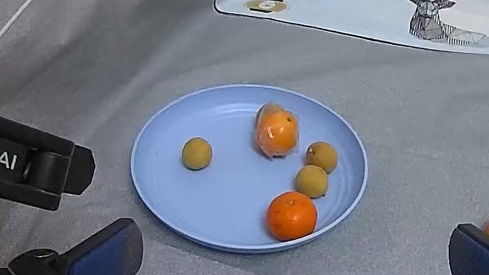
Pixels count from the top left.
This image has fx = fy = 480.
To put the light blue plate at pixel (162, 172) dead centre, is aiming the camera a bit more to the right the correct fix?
no
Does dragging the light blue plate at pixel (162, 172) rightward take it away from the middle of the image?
no
